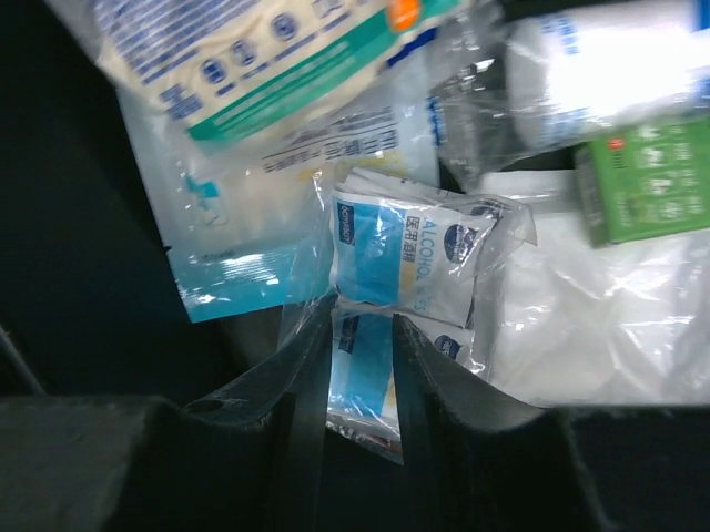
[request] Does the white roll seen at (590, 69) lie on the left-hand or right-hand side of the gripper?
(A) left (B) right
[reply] B
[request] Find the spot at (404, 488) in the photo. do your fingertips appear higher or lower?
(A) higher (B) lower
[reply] A
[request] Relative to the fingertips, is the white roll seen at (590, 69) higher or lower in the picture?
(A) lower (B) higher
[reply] B
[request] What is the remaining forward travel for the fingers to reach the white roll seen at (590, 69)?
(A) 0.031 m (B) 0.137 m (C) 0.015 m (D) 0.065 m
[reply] C
